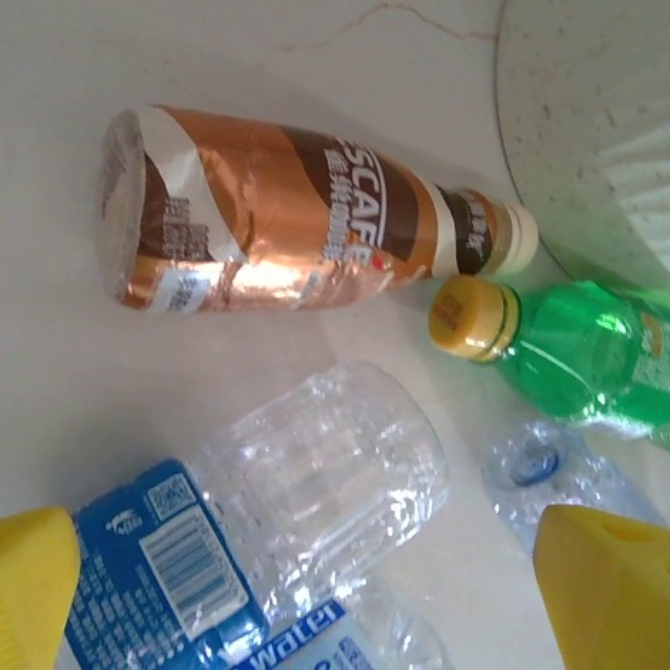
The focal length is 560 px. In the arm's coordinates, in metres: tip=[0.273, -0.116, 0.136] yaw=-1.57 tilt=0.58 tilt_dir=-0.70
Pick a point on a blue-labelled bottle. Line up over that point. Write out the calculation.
Blue-labelled bottle: at (253, 542)
Where the gripper would land: (176, 421)
Offset right in the image ≈ 0.010 m
Offset up in the image ≈ -0.025 m
Image right, in the arm's axes = (cos(yaw), sin(yaw)) = (cos(-1.57), sin(-1.57)) = (0.001, -1.000)
Image up, in the arm's axes = (-sin(yaw), cos(yaw)) = (1.000, 0.001)
Move = offset right · image right + offset up · image up = 0.010 · (0.001, -1.000) + (-0.025) · (1.000, 0.001) = (-0.025, -0.010) m
Target = tip + move = (0.273, -0.116) + (-0.025, -0.010) = (0.248, -0.126) m
Length of the move = √((-0.025)² + (-0.010)²) = 0.027 m
Lined up already (within 0.02 m)? 0.027 ≥ 0.02, so no
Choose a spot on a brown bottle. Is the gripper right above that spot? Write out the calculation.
Brown bottle: at (265, 214)
Where the gripper would land: (176, 421)
Offset right in the image ≈ 0.014 m
Offset up in the image ≈ 0.064 m
Image right, in the arm's axes = (cos(yaw), sin(yaw)) = (cos(-1.57), sin(-1.57)) = (0.001, -1.000)
Image up, in the arm's axes = (-sin(yaw), cos(yaw)) = (1.000, 0.001)
Move = offset right · image right + offset up · image up = 0.014 · (0.001, -1.000) + 0.064 · (1.000, 0.001) = (0.064, -0.014) m
Target = tip + move = (0.273, -0.116) + (0.064, -0.014) = (0.337, -0.130) m
Length of the move = √(0.064² + (-0.014)²) = 0.066 m
Lined up (within 0.02 m)? 0.066 ≥ 0.02, so no
